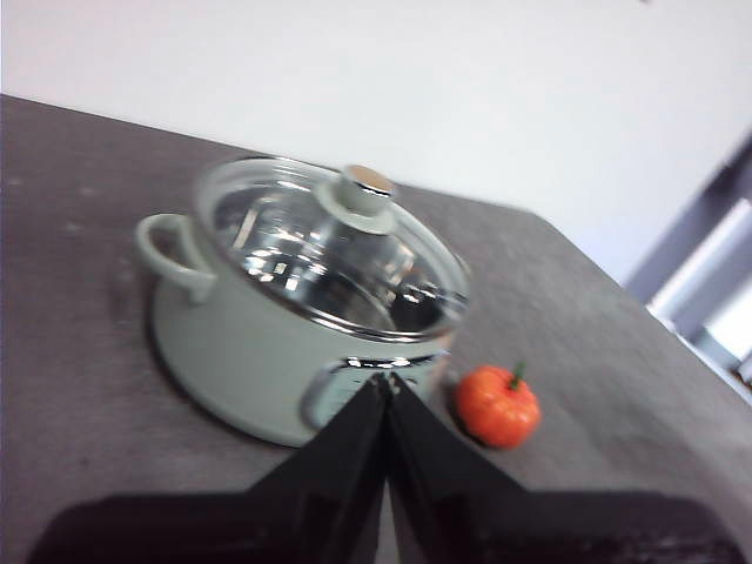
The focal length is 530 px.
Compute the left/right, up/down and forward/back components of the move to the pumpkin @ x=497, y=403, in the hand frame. Right 10.9 centimetres, then down 21.8 centimetres, then forward 32.7 centimetres.
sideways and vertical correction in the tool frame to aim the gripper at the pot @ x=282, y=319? Left 6.6 centimetres, then down 7.1 centimetres.
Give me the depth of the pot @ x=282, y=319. 34.5 centimetres.
